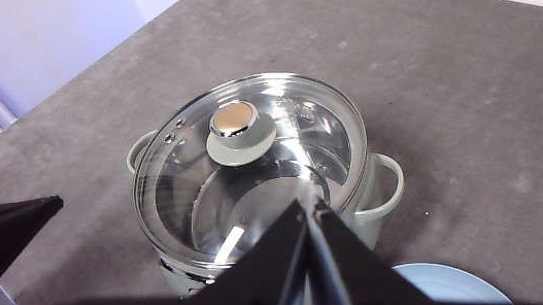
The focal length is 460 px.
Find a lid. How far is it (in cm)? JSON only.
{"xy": [263, 141], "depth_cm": 42.8}
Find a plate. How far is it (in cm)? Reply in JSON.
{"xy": [446, 284], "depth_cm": 45.8}
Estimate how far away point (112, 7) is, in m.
1.619
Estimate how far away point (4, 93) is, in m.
1.428
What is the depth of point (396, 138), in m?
0.619
